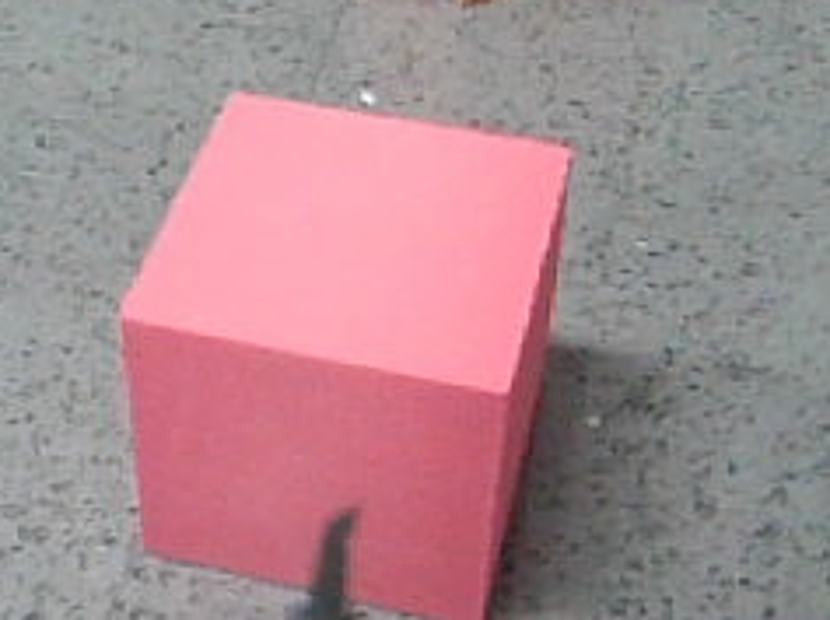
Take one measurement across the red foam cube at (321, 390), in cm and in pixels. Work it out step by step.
Real size ≈ 8.2 cm
Edges: (284, 579), (377, 115)
Size in the image = √((377 − 284)² + (579 − 115)²) = 473 px
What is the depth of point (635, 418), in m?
0.329
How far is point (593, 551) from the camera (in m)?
0.306
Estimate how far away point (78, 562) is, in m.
0.308
